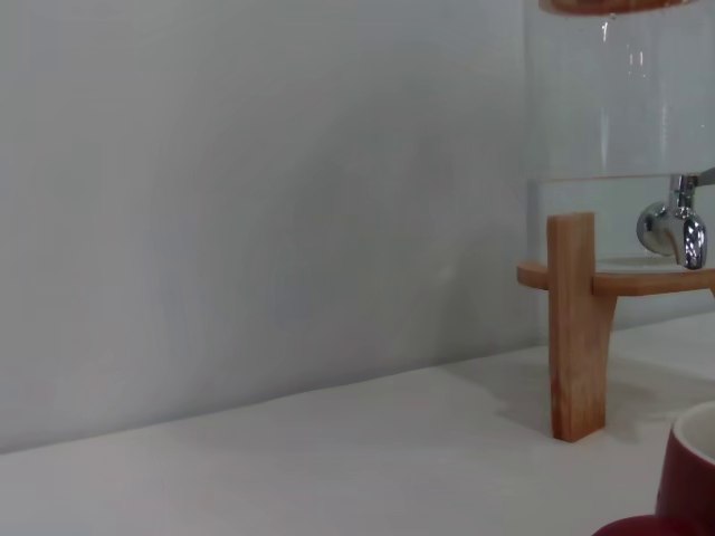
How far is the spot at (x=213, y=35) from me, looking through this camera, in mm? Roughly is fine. roughly 493 mm
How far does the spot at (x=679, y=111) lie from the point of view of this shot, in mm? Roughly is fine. roughly 455 mm
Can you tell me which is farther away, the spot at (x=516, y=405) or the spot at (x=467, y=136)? the spot at (x=467, y=136)
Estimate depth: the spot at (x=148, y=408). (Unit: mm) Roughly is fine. roughly 501 mm
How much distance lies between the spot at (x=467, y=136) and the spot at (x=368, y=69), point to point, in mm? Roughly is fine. roughly 111 mm
